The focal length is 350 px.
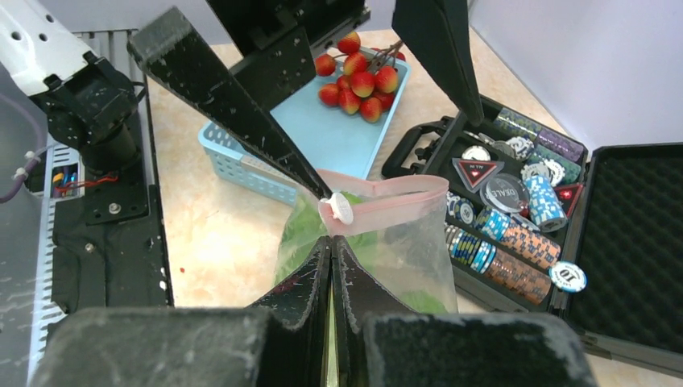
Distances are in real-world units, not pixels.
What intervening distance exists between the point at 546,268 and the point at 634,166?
248 millimetres

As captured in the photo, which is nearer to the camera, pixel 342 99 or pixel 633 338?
pixel 633 338

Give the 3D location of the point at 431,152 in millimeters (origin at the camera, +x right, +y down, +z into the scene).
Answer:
(131, -63, 509)

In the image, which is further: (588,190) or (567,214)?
(588,190)

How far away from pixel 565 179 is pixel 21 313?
27.11 inches

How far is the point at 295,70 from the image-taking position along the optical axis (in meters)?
0.185

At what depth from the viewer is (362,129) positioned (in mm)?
574

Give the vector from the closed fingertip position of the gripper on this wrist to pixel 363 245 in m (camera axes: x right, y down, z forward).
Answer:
(0.015, 0.005, 0.031)

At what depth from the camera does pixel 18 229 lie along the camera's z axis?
1.335 feet

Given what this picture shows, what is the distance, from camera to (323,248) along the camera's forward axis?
12.7cm

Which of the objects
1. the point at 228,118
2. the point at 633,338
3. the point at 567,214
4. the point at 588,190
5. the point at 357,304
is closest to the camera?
the point at 357,304

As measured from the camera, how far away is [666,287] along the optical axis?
380mm

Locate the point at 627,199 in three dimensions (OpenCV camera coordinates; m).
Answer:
(0.399, 0.005, 0.480)

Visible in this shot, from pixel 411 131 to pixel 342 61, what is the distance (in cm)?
16.9

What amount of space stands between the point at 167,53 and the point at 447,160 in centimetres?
45.6

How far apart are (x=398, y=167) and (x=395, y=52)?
0.635ft

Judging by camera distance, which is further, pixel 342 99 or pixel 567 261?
pixel 342 99

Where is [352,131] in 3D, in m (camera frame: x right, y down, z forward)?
(0.017, -0.106, 0.569)

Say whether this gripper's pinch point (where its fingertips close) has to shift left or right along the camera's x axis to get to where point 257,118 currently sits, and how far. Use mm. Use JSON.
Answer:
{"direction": "left", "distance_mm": 30}

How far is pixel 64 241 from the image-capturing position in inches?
15.93

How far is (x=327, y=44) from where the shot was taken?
0.648 feet

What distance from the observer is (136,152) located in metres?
0.472

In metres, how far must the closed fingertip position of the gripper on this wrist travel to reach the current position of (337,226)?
0.012

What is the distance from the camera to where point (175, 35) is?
0.105m

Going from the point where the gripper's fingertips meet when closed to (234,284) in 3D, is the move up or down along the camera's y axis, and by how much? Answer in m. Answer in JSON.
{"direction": "down", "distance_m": 0.084}

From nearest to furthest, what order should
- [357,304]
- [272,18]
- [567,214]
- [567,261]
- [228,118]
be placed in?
[357,304], [228,118], [272,18], [567,261], [567,214]

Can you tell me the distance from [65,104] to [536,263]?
55.0 centimetres
